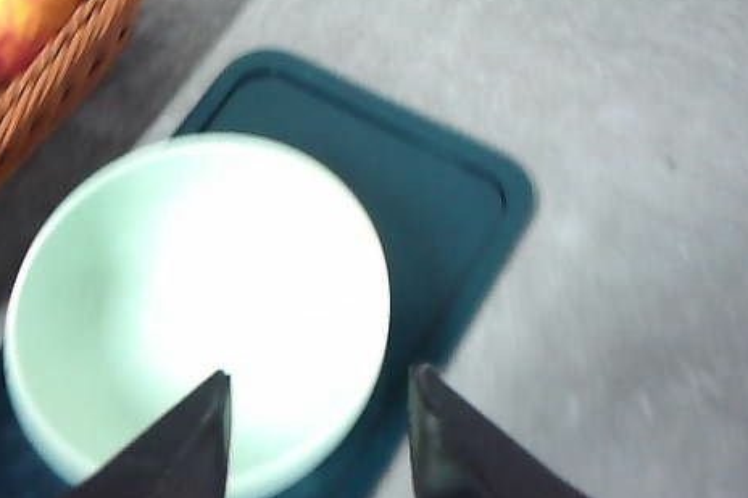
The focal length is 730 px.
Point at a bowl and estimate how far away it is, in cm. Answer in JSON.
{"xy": [215, 252], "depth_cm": 30.3}
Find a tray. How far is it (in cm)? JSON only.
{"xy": [448, 203], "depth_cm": 32.4}
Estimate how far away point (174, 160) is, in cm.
27.7
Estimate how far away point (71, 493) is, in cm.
8.3
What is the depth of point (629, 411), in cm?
28.7
